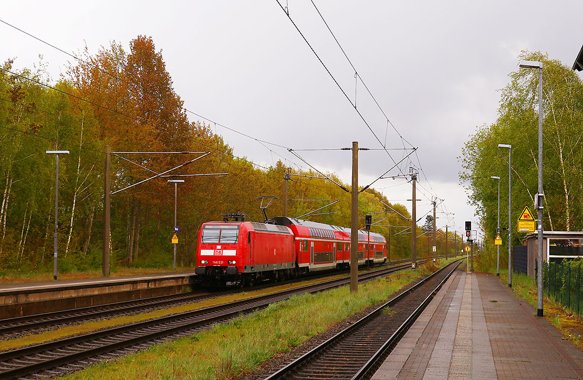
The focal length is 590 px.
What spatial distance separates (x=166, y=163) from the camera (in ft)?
147

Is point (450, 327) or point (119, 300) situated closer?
point (450, 327)

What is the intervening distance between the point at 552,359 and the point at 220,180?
43103 mm

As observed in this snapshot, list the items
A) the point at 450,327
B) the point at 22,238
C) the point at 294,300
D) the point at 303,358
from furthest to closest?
1. the point at 22,238
2. the point at 294,300
3. the point at 450,327
4. the point at 303,358

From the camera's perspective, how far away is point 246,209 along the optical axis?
5603 centimetres

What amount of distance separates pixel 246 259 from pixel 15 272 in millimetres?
12771

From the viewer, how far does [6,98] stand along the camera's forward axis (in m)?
32.2

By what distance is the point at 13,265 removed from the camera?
3200cm

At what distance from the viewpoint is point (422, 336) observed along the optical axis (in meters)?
14.6

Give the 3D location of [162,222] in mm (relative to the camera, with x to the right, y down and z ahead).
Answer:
(-11596, 2953, 52906)

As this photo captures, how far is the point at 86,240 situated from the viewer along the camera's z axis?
4069 cm

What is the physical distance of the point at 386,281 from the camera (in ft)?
119

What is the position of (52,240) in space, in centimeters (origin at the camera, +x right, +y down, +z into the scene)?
(-1454, 306, 3575)

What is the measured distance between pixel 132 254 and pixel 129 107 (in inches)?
497

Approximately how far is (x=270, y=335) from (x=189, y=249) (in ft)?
127

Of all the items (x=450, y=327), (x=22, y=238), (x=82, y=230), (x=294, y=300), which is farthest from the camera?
(x=82, y=230)

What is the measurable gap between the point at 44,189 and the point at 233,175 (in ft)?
73.3

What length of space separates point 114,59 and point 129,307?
30300mm

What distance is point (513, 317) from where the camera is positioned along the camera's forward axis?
18719 mm

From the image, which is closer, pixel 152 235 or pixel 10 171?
pixel 10 171

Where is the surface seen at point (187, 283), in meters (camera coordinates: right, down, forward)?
(-5.34, 4.77, 30.12)

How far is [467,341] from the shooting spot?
13.7 meters

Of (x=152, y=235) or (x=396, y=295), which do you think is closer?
(x=396, y=295)
